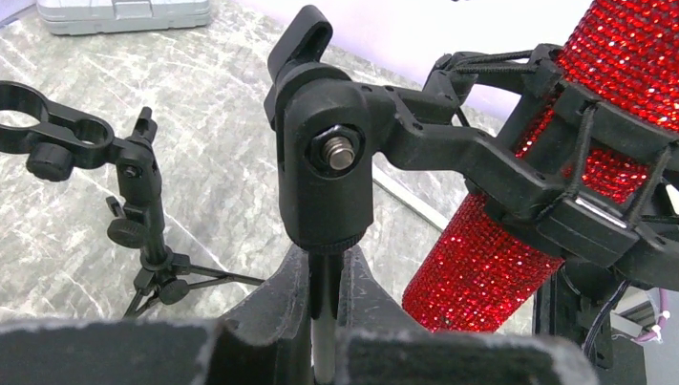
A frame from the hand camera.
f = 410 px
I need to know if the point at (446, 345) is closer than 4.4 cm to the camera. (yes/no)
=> Yes
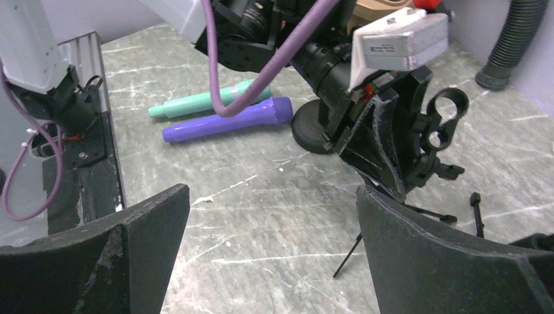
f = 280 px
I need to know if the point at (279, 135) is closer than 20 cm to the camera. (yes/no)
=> No
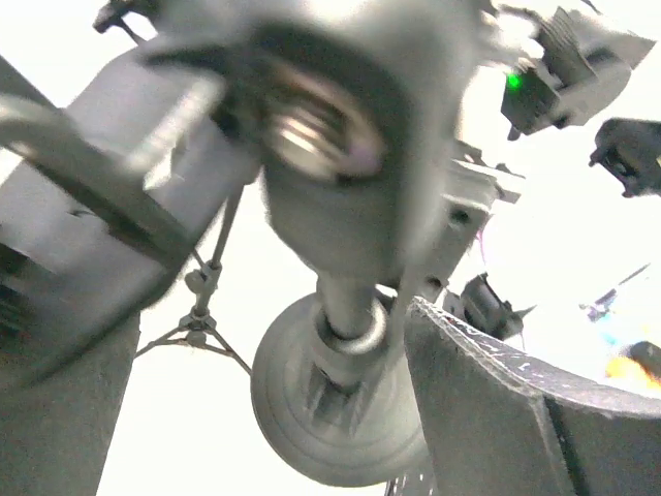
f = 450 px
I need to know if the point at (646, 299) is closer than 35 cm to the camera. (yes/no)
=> No
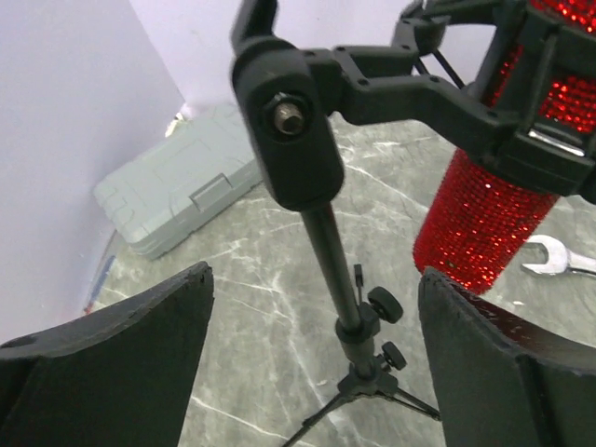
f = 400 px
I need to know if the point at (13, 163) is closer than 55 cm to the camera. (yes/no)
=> Yes
